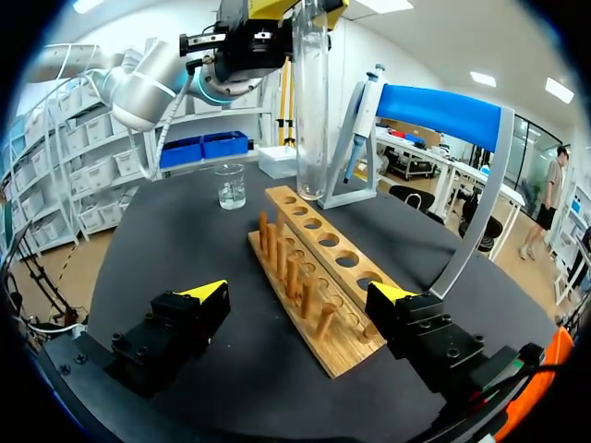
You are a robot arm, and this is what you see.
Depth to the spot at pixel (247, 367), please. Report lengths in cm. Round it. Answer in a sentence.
Seen from the camera, the spot at pixel (247, 367) lies at a depth of 14 centimetres.

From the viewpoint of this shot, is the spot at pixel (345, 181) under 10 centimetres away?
no

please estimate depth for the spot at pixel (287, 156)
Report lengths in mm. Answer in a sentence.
The spot at pixel (287, 156) appears at a camera distance of 530 millimetres.

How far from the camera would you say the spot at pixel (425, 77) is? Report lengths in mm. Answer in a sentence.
The spot at pixel (425, 77) is at a depth of 2968 millimetres.

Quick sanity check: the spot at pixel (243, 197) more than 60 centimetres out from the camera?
no

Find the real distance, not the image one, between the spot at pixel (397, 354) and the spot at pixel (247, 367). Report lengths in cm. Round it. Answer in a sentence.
The estimated distance from the spot at pixel (247, 367) to the spot at pixel (397, 354) is 15 centimetres.

